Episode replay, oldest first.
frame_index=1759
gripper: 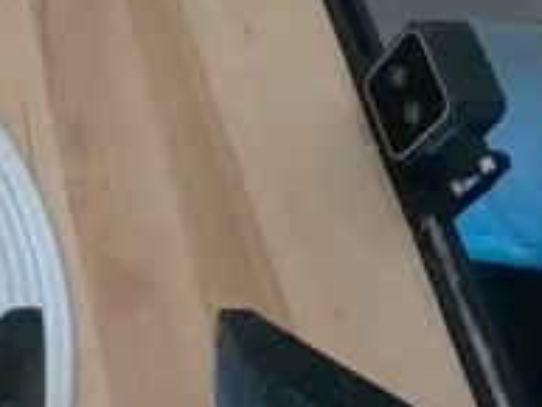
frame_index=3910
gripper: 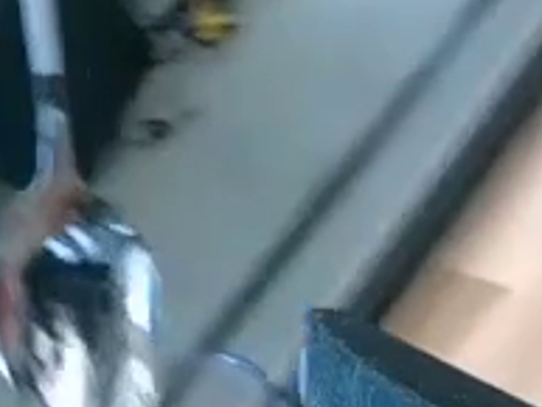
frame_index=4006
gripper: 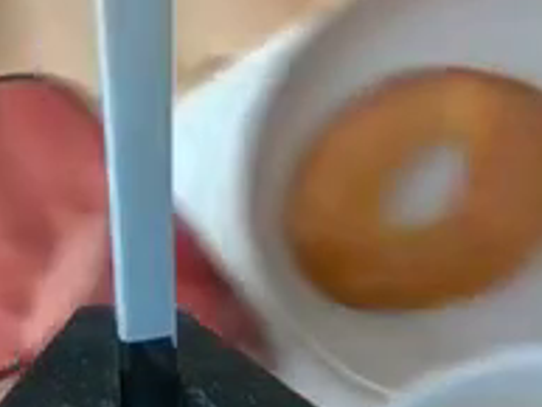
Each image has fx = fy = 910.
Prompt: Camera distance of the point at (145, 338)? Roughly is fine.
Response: Depth: 9 centimeters.

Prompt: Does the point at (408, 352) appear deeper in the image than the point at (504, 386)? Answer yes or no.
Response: Yes

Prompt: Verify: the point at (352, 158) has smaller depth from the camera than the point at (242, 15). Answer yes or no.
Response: Yes

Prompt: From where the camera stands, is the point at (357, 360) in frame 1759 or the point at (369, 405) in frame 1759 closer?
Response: That's the point at (369, 405) in frame 1759.

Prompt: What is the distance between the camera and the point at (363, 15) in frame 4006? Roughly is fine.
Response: 39 centimeters from the camera.

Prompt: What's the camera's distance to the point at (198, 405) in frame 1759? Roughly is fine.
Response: It's 34 centimeters away.

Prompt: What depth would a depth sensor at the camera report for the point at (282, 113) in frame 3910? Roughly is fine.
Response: The point at (282, 113) in frame 3910 sits about 246 centimeters away.

